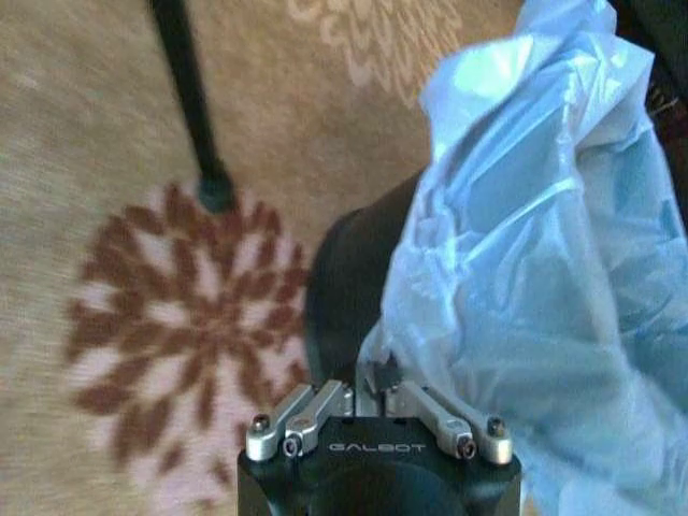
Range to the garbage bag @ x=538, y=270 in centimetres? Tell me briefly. Roughly 19.9 centimeters from the viewpoint.
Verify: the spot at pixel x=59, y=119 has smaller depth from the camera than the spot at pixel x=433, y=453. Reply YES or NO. NO.
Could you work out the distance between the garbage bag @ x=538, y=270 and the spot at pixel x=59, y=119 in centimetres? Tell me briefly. Estimated: 35.0 centimeters.
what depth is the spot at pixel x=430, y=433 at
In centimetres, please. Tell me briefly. Roughly 13.5 centimeters.
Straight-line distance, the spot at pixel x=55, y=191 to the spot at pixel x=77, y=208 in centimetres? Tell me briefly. 1.6 centimeters
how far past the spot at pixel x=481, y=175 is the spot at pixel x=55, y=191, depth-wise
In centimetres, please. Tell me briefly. Roughly 3.6 centimeters farther from the camera.
